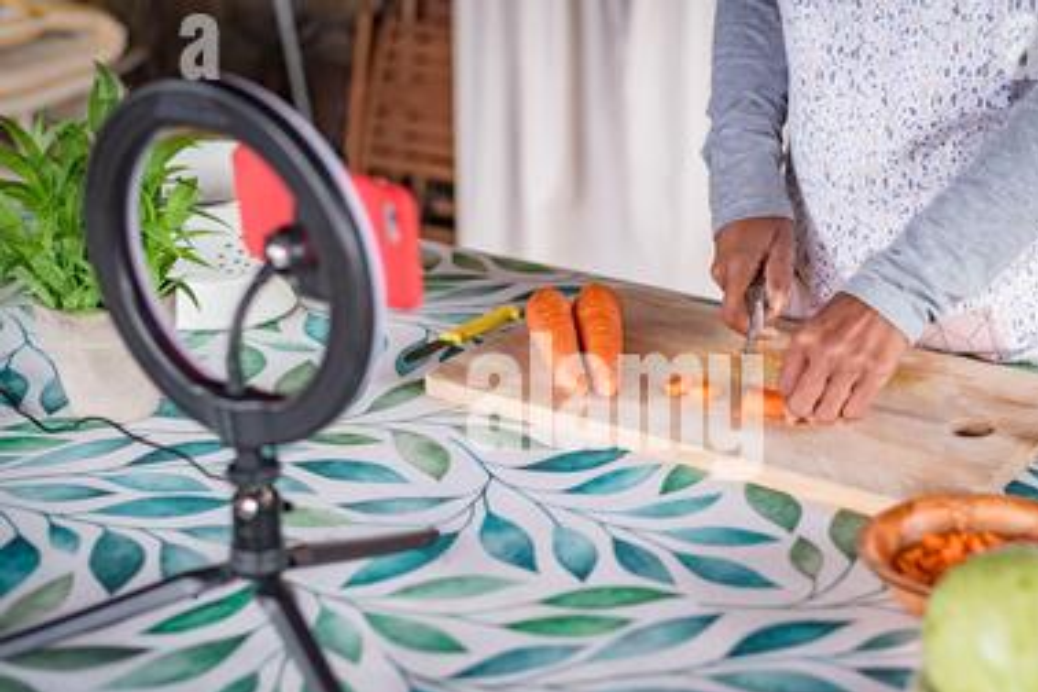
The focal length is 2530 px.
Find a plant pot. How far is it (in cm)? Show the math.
Position in the image: (94, 366)
Edge pixels: (39, 306), (144, 418)
Size in the image = √((144 − 39)² + (418 − 306)²) = 154 px
True size ≈ 12.6 cm
Distance = focal length × true size / size in the image = 2530 × 12.6 / 154 = 207.0 cm
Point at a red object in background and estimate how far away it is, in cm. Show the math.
Position in the image: (380, 212)
Edge pixels: (237, 185), (418, 254)
Size in the image = √((418 − 237)² + (254 − 185)²) = 194 px
True size ≈ 12.4 cm
Distance = focal length × true size / size in the image = 2530 × 12.4 / 194 = 161.7 cm
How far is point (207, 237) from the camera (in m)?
2.304
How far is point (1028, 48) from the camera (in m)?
2.301
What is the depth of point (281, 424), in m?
1.657
